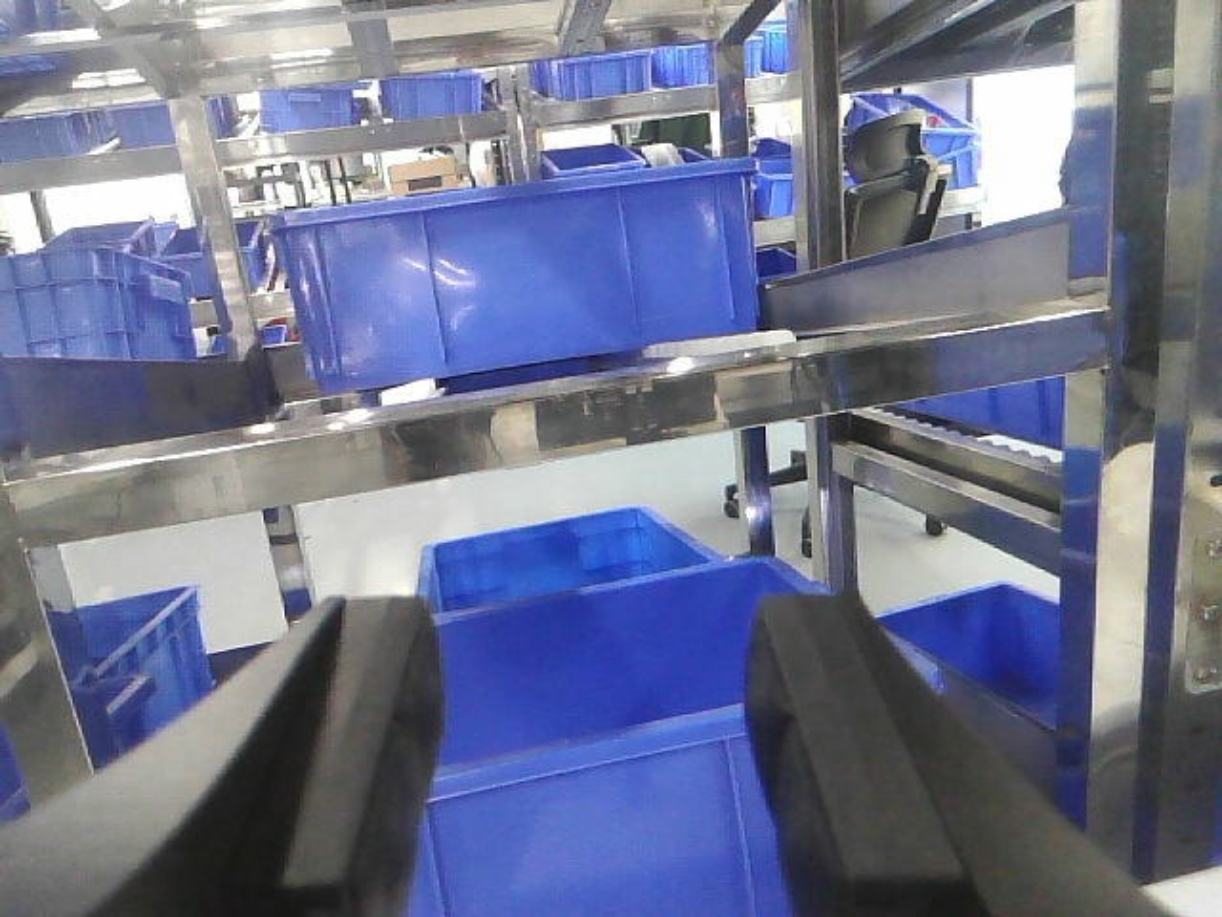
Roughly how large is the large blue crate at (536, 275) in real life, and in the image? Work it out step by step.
Actual size ≈ 43.6 cm
Edge pixels: (297, 304), (753, 249)
Apparent size = √((753 − 297)² + (304 − 249)²) = 459 px
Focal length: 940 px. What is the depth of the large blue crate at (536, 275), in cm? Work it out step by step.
Depth = focal length × actual size ÷ apparent size = 940 × 43.6 ÷ 459 = 89.3 cm
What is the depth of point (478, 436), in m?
0.508
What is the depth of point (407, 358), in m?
0.896
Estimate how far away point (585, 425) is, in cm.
51.8
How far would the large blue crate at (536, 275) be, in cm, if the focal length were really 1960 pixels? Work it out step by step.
Depth = focal length × actual size ÷ apparent size = 1960 × 43.6 ÷ 459 = 186.2 cm
